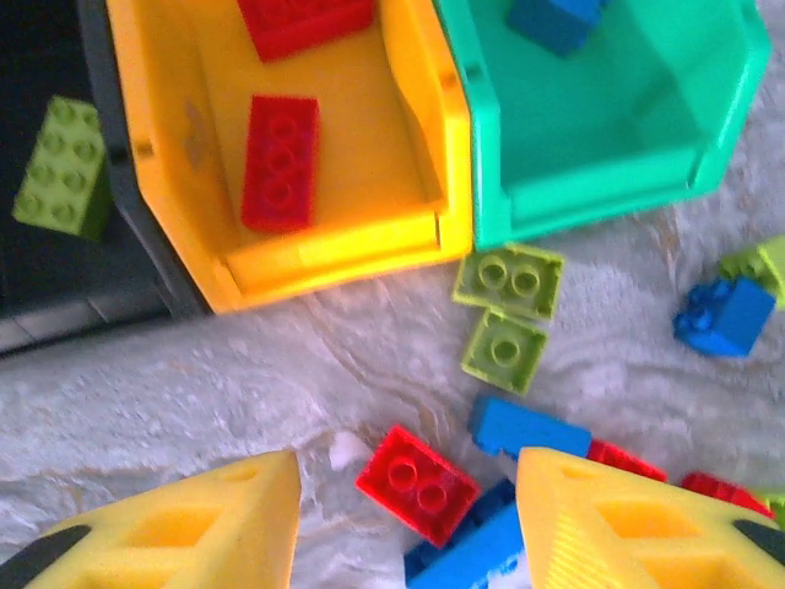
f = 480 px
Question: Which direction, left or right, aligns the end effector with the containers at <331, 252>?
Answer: left

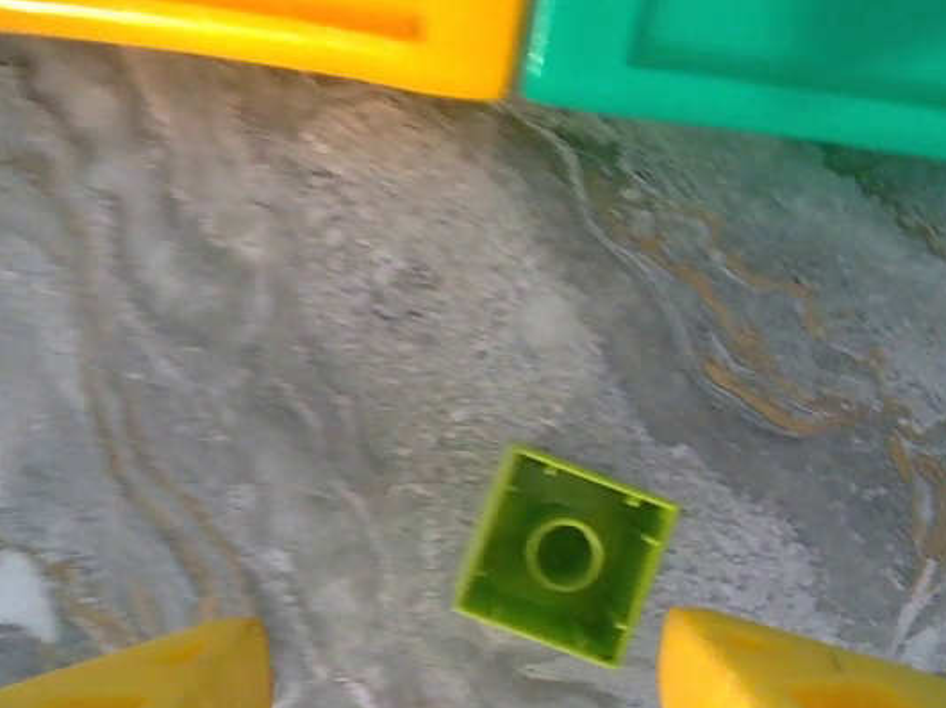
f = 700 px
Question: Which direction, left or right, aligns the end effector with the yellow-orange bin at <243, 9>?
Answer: left

